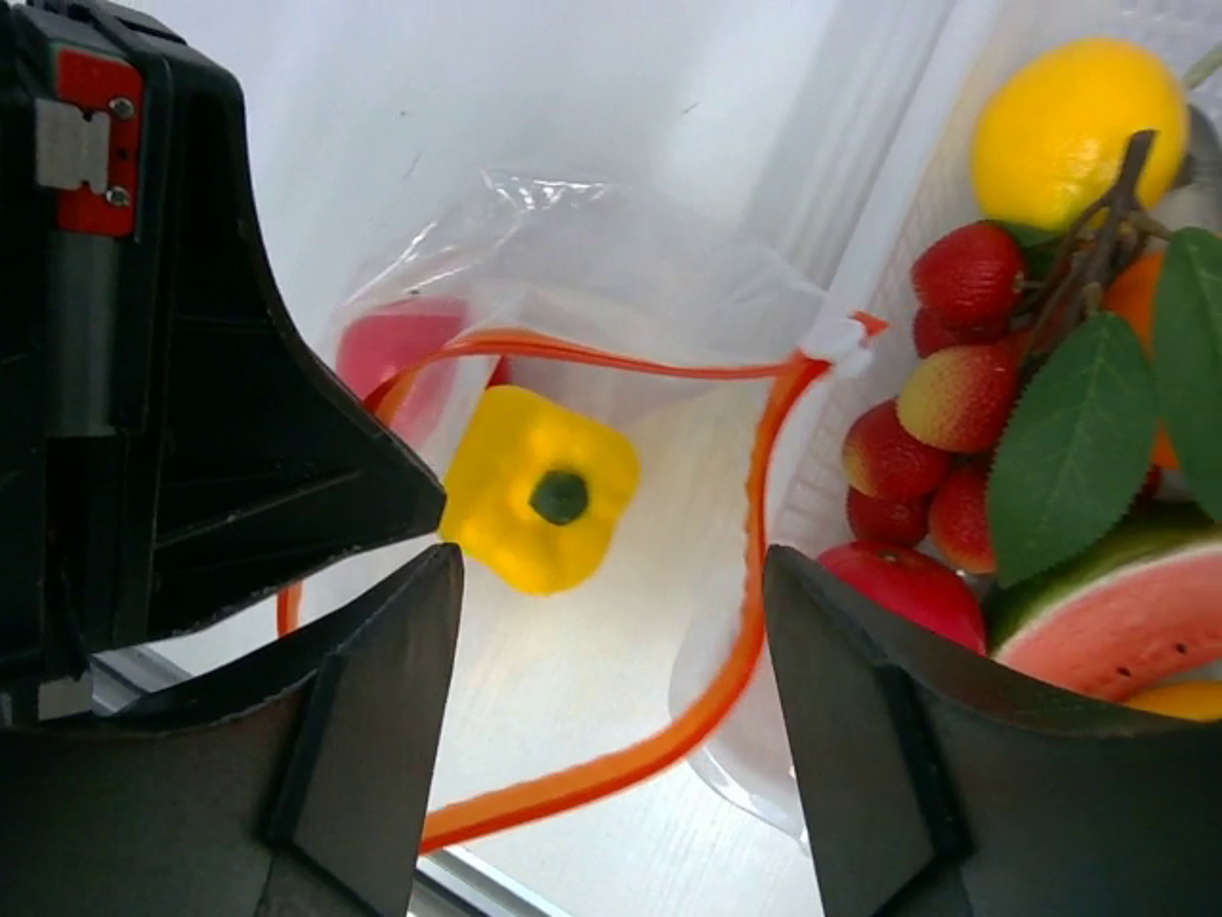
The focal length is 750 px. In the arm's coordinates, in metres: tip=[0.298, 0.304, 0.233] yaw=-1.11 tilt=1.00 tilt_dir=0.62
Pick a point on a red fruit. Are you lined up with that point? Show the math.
Red fruit: at (905, 581)
Where the gripper would land, going straight down: (727, 553)
Gap right in the image ≈ 0.073 m
Gap up in the image ≈ -0.011 m
Image right, in the arm's axes = (cos(yaw), sin(yaw)) = (cos(-1.11), sin(-1.11)) = (0.445, -0.896)
Image up, in the arm's axes = (-sin(yaw), cos(yaw)) = (0.896, 0.445)
Move = gap right × image right + gap up × image up = 0.073 × (0.445, -0.896) + (-0.011) × (0.896, 0.445) = (0.023, -0.070) m
New position = tip + move = (0.298, 0.304) + (0.023, -0.070) = (0.321, 0.234) m
Distance to move = √(0.023² + (-0.070)²) = 0.074 m
Lined up (within 0.02 m)? 0.074 ≥ 0.02, so no
